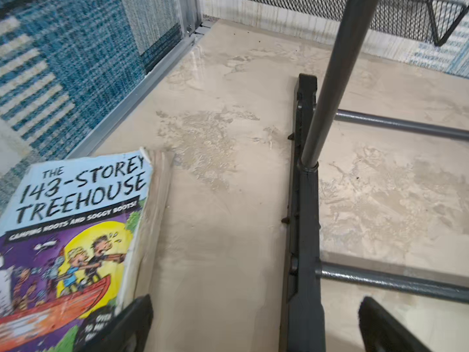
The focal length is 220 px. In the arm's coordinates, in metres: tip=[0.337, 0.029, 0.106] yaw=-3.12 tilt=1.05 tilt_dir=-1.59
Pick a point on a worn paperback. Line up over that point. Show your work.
Worn paperback: pixel (66, 232)
Going straight down, the gripper lands at: (249, 301)
Error right in the image ~ -0.134 m
Error up in the image ~ 0.039 m
Image right, in the arm's axes = (cos(yaw), sin(yaw)) = (cos(-3.12), sin(-3.12)) = (-1.000, -0.022)
Image up, in the arm's axes = (-sin(yaw), cos(yaw)) = (0.022, -1.000)
Move = error right * image right + error up * image up = -0.134 * (-1.000, -0.022) + 0.039 * (0.022, -1.000) = (0.135, -0.036) m
Target = tip + move = (0.337, 0.029) + (0.135, -0.036) = (0.472, -0.007) m
Distance to move = sqrt(0.135**2 + (-0.036)**2) = 0.140 m
Lined up to begin with (within 0.02 m)? 0.140 >= 0.02, so no
